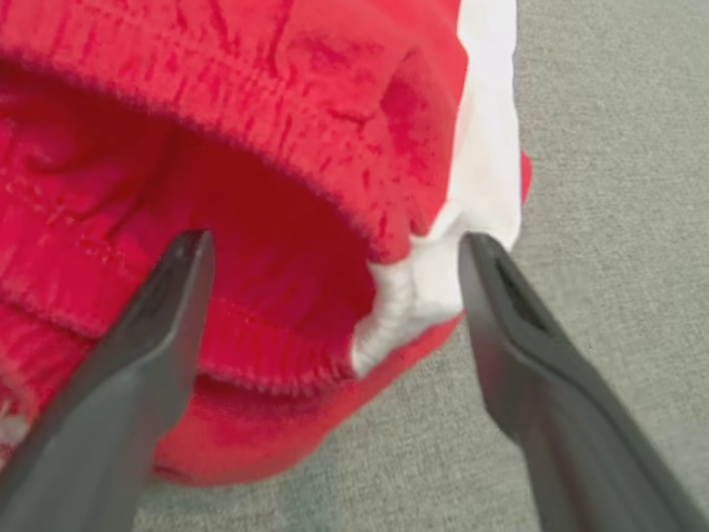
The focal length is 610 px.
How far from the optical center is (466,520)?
15.5 centimetres

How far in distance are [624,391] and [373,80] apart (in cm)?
14.3

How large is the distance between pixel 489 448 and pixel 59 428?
12.2 cm

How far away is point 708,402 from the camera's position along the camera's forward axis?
21.8 cm

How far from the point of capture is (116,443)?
0.069 meters

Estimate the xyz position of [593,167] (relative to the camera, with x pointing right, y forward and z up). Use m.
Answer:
(0.089, 0.233, 0.037)

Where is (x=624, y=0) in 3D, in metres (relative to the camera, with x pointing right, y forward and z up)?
(0.144, 0.324, 0.142)

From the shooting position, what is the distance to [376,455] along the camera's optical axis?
0.147 m

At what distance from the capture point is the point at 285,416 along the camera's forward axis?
11.1 centimetres

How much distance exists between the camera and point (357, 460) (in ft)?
0.474

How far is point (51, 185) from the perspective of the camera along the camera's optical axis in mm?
91

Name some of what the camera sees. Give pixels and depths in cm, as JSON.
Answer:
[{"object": "red shorts", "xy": [71, 40], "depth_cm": 7.7}]

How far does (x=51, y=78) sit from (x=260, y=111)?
0.104 ft

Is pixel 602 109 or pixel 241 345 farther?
pixel 602 109

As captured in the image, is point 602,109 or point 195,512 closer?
point 195,512

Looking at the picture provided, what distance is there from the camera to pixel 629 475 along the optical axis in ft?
0.223

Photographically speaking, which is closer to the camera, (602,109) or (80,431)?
(80,431)
